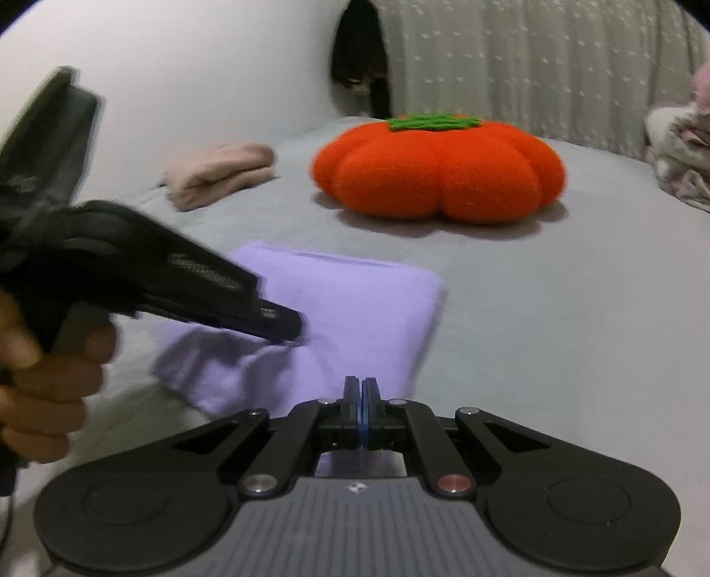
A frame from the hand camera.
Operator: What's the depth of the surface at (x=266, y=193) in this frame?
Robot: 553 millimeters
Operator: Depth to the surface at (x=326, y=271), please.
Robot: 267 millimeters
Operator: Which is further into the scene, the surface at (x=393, y=181) or the surface at (x=420, y=444)?
Robot: the surface at (x=393, y=181)
Operator: Give me the direct distance from the surface at (x=266, y=94) to the surface at (x=326, y=271).
Robot: 2026 millimeters
Operator: The surface at (x=607, y=299) and the surface at (x=266, y=94): how much farther off is the second one?
Robot: 1488 millimeters
Operator: the surface at (x=393, y=71) further than 3000 millimeters from cam
Answer yes or no.
Robot: no
Operator: how far apart the surface at (x=420, y=444) and the surface at (x=393, y=71)
Robot: 2641 millimeters
